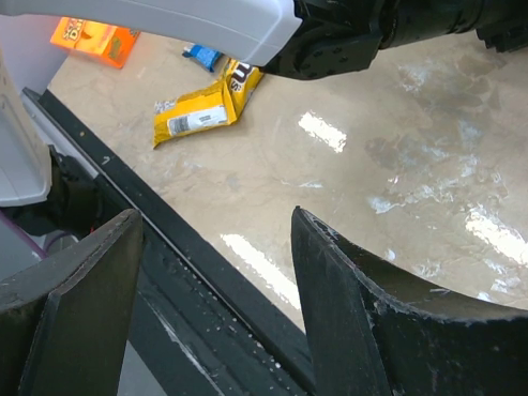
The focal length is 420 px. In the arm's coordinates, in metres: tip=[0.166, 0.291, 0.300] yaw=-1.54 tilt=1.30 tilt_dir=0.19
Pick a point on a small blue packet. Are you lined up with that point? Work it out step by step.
Small blue packet: pixel (201, 58)
Going straight down, the gripper lands at: (370, 289)
Error right in the picture ~ -0.161 m
Error up in the picture ~ 0.283 m
Picture right, in the arm's axes = (cos(yaw), sin(yaw)) = (cos(-1.54), sin(-1.54)) = (0.031, -1.000)
Picture up, in the arm's axes = (-sin(yaw), cos(yaw)) = (1.000, 0.031)
Move = error right * picture right + error up * picture up = -0.161 * (0.031, -1.000) + 0.283 * (1.000, 0.031) = (0.278, 0.170) m
Target = tip + move = (0.166, 0.291) + (0.278, 0.170) = (0.444, 0.461) m
Length of the move = sqrt(0.278**2 + 0.170**2) = 0.326 m
Lined up (within 0.02 m)? 0.326 >= 0.02, so no
